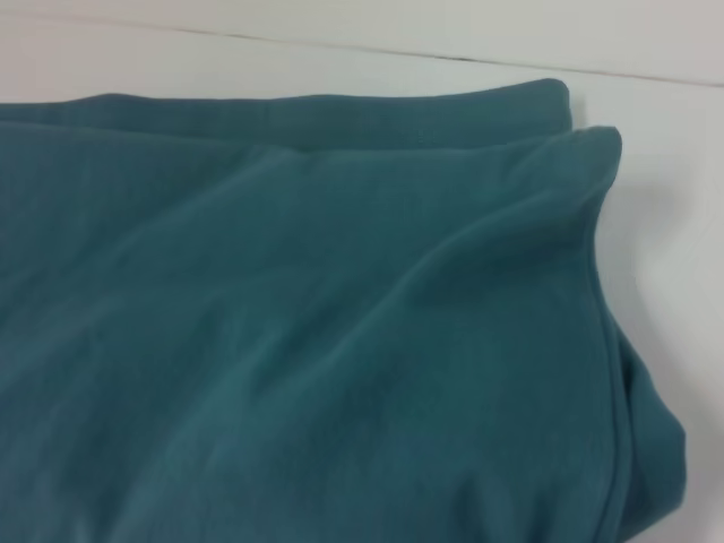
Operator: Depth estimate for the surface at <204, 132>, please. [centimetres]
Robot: Close to 30.8 cm.
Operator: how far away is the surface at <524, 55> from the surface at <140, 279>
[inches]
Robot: approx 7.6 in
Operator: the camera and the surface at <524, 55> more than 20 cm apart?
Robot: yes
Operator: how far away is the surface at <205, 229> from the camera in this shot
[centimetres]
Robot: I'd say 27.2 cm.
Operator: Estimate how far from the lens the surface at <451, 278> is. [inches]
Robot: The surface at <451, 278> sits about 9.3 in away.
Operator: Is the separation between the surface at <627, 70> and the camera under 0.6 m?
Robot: yes
